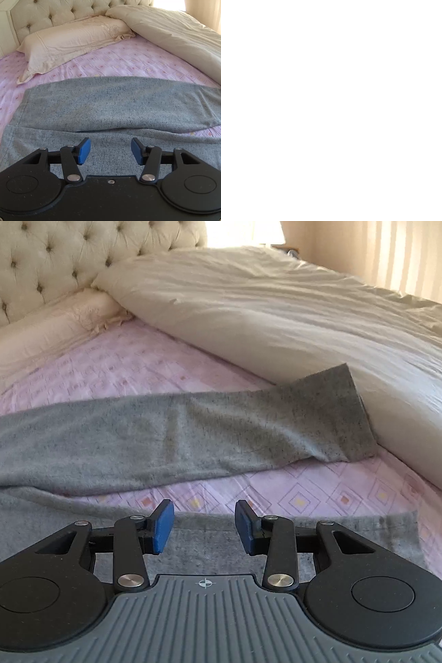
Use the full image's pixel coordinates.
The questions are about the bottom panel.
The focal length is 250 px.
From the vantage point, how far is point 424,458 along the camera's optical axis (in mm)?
237

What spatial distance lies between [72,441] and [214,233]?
1.442 meters

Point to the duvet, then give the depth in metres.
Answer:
(310, 333), 0.390 metres

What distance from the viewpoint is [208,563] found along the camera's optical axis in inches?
8.07

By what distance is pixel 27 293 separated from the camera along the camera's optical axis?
2.167 ft

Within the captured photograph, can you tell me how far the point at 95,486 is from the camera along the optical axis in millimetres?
263

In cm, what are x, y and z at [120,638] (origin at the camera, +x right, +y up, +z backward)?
(-2.0, -4.0, -3.7)

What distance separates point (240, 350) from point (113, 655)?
463 mm

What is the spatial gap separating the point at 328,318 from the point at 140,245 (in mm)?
960

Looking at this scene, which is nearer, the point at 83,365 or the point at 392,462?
the point at 392,462

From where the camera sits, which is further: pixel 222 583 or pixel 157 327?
pixel 157 327

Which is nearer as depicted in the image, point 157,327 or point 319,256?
point 157,327

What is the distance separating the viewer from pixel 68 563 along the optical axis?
5.7cm

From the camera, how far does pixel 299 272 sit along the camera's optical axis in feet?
2.540

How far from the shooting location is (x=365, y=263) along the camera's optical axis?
136.8 cm

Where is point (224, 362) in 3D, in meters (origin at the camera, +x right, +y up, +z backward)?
(0.009, 0.151, -0.471)

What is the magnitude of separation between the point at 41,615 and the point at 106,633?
0.017m

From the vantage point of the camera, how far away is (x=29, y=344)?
53.9 cm
